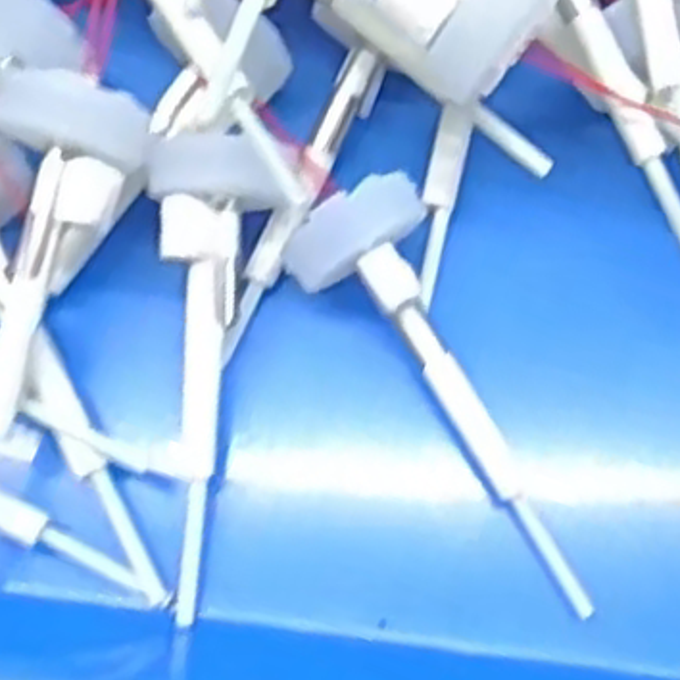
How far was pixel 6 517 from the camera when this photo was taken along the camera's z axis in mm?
169

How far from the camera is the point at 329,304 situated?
187 millimetres

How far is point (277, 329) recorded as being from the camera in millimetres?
185

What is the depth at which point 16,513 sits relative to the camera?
17.0 centimetres

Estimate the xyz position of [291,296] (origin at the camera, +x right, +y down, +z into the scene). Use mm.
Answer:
(-7, -6, 184)

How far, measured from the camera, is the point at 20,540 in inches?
6.66

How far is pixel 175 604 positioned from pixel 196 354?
1.36 inches

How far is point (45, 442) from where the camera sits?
0.565ft

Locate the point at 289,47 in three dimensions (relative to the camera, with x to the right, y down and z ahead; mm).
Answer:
(-7, -43, 184)

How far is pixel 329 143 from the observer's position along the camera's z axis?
182 mm

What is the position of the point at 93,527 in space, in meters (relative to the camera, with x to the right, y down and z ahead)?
(-0.034, 0.026, 0.172)

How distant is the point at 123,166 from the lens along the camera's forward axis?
0.170m

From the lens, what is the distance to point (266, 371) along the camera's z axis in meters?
0.186
